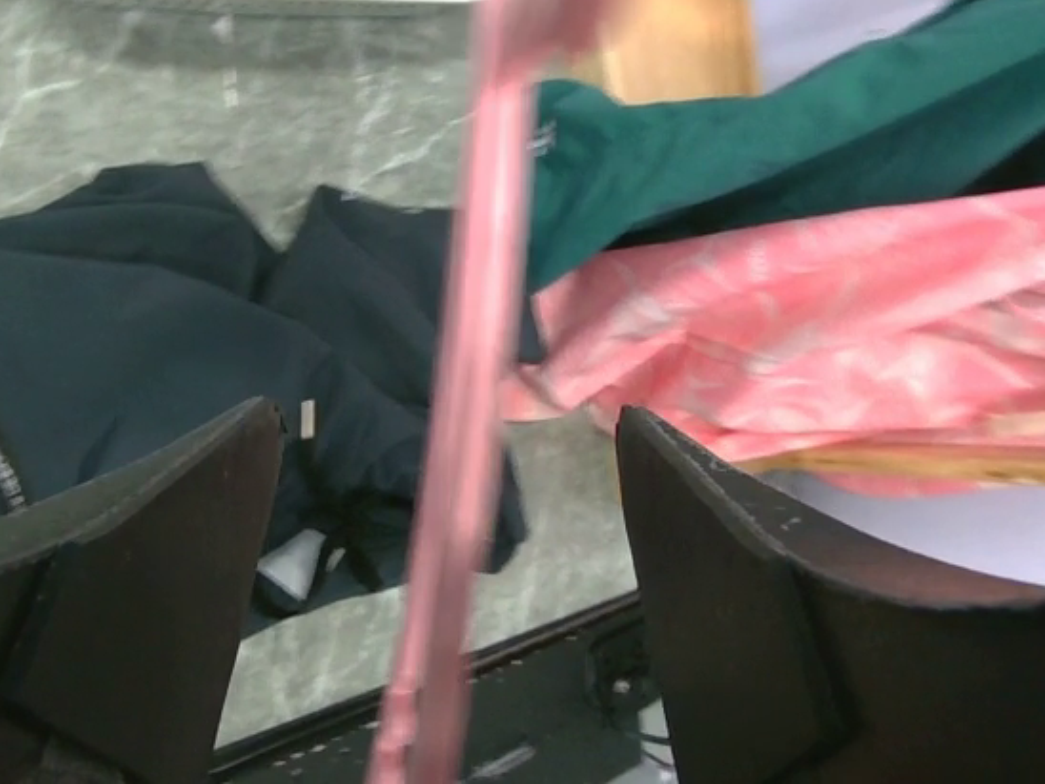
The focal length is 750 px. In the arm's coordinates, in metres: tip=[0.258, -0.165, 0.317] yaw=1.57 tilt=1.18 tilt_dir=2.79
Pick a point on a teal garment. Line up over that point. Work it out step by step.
Teal garment: pixel (902, 121)
Going straight down, the gripper lands at: (116, 435)
Error right in the image ≈ 0.285 m
Error up in the image ≈ 0.158 m
Image right, in the arm's axes = (cos(yaw), sin(yaw)) = (cos(1.57), sin(1.57)) = (0.001, 1.000)
Image up, in the arm's axes = (-sin(yaw), cos(yaw)) = (-1.000, 0.001)
Move = error right × image right + error up × image up = 0.285 × (0.001, 1.000) + 0.158 × (-1.000, 0.001) = (-0.158, 0.285) m
Goal = tip + move = (0.258, -0.165) + (-0.158, 0.285) = (0.100, 0.120) m
Length of the move = √((-0.158)² + 0.285²) = 0.326 m
Lined up before moving (within 0.02 m)? 0.326 ≥ 0.02, so no
